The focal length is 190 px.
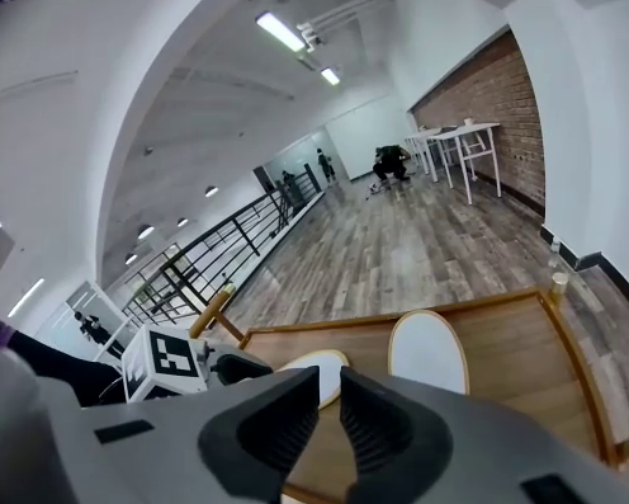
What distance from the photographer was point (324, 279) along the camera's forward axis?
1.888m

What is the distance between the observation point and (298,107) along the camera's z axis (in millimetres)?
4421

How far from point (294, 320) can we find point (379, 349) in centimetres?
138.9

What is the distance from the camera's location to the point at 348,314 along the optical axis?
4.312 ft

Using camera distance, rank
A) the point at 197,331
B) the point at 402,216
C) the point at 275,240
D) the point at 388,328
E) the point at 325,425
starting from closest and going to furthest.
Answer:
the point at 325,425 → the point at 388,328 → the point at 197,331 → the point at 402,216 → the point at 275,240

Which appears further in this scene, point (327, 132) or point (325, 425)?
point (327, 132)

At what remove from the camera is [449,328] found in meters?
0.231

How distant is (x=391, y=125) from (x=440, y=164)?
6.870ft

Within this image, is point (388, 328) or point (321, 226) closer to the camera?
point (388, 328)

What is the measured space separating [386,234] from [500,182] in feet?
4.715

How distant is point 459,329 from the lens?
8.93 inches

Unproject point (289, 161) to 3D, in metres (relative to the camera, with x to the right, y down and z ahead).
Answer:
(-0.677, -2.414, 4.981)

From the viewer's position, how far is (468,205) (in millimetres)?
1670

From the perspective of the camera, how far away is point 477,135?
1.381m

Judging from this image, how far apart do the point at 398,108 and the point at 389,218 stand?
4.250 meters

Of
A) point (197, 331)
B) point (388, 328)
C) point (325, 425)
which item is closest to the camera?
point (325, 425)

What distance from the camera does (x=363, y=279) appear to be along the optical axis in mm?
1559

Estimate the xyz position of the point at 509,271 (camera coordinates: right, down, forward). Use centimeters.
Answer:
(118.7, 8.1, 84.2)

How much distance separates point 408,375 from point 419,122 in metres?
5.850

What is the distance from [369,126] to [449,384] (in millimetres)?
5853

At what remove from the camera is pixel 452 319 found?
0.247 meters

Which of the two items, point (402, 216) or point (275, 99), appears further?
point (275, 99)

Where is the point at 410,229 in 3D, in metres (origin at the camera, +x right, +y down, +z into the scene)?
(0.994, -0.257, 1.870)
